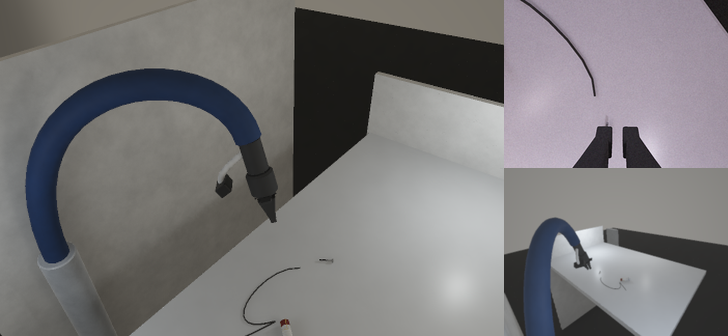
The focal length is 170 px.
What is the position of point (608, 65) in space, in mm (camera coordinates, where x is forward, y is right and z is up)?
(214, -9, 22)

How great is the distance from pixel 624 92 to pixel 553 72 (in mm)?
102

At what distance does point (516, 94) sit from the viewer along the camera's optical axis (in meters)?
0.290

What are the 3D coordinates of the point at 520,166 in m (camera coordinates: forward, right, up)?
(0.453, -0.252, -0.219)

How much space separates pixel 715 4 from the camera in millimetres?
922

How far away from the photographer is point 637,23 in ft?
0.584

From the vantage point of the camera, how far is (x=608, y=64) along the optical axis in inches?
8.39

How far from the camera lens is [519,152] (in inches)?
16.08

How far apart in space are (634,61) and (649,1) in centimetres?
6.3

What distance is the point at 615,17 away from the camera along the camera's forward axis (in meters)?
0.180

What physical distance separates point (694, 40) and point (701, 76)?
42 mm

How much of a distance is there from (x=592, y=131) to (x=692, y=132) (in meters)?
0.154

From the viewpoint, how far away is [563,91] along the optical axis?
257 mm

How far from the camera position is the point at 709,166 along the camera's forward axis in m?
0.268

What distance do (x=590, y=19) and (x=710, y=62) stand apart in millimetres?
133

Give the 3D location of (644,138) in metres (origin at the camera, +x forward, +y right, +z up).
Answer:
(0.270, 0.044, -0.085)

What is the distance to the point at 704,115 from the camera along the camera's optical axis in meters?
0.219
